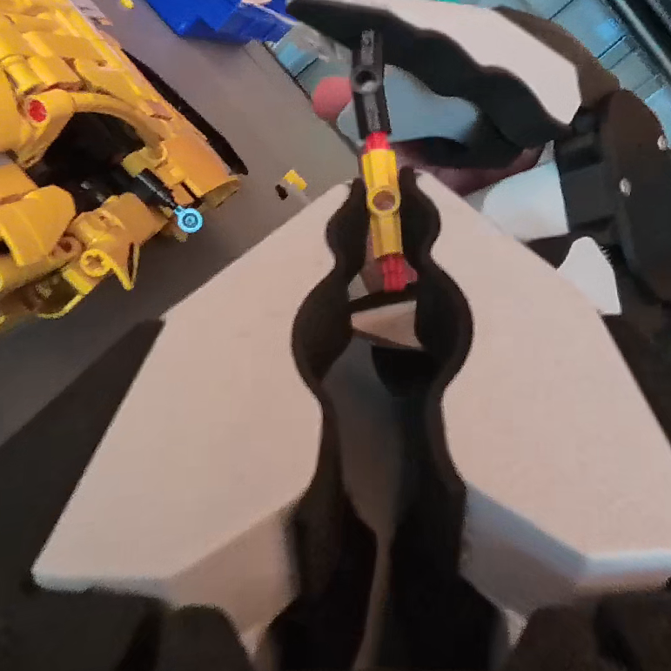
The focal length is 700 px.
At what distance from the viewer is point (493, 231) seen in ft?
0.362

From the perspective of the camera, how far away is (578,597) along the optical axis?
2.59 inches

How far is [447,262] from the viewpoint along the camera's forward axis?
10.4 centimetres

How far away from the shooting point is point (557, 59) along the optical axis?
0.644 ft

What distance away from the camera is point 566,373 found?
0.085 metres

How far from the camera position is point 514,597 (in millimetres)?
73

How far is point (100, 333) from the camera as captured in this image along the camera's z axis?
23.9 centimetres

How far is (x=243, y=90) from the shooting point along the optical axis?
1.922ft
